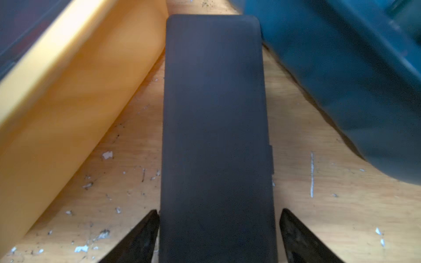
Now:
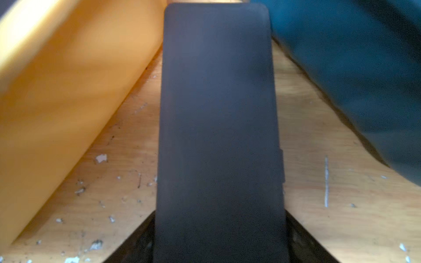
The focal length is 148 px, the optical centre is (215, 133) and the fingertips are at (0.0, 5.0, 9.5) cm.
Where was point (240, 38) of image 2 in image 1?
[233, 46]
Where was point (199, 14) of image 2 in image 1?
[196, 24]
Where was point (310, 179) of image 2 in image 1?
[298, 173]
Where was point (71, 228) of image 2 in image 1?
[80, 219]
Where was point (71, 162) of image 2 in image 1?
[80, 158]
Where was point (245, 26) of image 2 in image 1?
[237, 35]
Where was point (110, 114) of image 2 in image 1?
[116, 114]
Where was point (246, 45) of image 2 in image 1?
[238, 52]
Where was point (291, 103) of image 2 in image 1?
[280, 104]
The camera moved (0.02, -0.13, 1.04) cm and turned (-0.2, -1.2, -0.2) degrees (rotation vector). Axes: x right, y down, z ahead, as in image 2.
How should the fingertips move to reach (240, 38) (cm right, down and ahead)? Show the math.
Same point in image 1: (233, 46)
Lens distortion: small
Without the rotation = (233, 46) rotated by (0.2, 1.2, 0.2) degrees = (237, 45)
Disparity in y = 45 - 38 = 7 px, too small to triangulate
Depth by eye ~ 9.3 cm
Right of the camera ~ 1.5 cm
Down from the camera ~ -5.6 cm
Offset = (right, down, depth) - fingertips = (1.5, -5.6, 9.3) - (0.0, 5.0, 9.5) = (1.5, -10.6, -0.2) cm
Would closing now pinch that exact spot? no
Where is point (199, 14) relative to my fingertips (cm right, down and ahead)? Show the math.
Same point in image 1: (196, 24)
Lens distortion: small
Without the rotation = (196, 24) rotated by (0.2, 1.2, 0.2) degrees = (199, 23)
Disparity in y = 23 - 14 = 9 px, too small to triangulate
Depth by eye ~ 9.5 cm
Right of the camera ~ -1.0 cm
Down from the camera ~ -7.2 cm
Offset = (right, down, depth) - fingertips = (-1.0, -7.2, 9.5) - (0.0, 5.0, 9.5) = (-1.0, -12.2, 0.0) cm
Would closing now pinch that exact spot? no
